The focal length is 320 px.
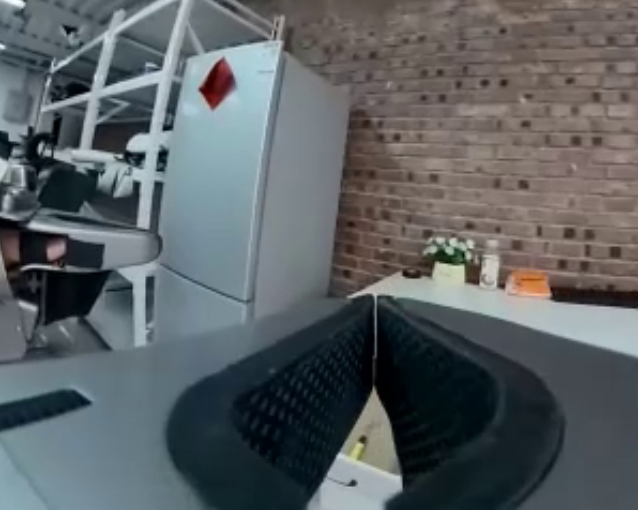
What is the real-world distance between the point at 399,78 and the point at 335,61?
1.269 ft

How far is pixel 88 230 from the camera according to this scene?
0.22 metres

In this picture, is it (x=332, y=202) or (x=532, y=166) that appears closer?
(x=532, y=166)

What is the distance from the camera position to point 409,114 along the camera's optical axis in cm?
125.0

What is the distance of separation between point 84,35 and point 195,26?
1.98 m

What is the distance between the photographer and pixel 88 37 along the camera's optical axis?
92.06 inches

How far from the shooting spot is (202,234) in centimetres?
112.2

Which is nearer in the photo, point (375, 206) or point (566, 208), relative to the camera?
point (566, 208)

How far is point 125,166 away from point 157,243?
4.340 ft

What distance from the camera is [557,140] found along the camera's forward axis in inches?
36.78

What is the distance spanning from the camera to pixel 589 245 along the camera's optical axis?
942mm

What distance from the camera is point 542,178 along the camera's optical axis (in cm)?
99.6

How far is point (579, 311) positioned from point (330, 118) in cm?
114.2

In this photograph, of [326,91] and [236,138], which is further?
[326,91]

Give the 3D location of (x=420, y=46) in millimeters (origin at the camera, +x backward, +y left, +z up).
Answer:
(-1163, -436, 903)

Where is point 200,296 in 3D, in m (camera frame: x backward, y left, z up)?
(-1.163, 0.409, -0.154)

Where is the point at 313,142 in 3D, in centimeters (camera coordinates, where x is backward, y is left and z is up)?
(-117.1, 2.8, 41.5)

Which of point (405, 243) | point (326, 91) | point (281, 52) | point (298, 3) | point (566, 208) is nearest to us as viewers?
point (281, 52)

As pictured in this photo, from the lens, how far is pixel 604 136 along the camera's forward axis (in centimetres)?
83.2

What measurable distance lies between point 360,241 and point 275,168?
0.59m

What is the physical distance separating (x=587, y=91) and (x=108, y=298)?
2726 mm

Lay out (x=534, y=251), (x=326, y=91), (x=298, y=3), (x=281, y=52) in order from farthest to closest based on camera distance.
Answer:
(x=298, y=3) → (x=326, y=91) → (x=534, y=251) → (x=281, y=52)

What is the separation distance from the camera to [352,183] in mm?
1457
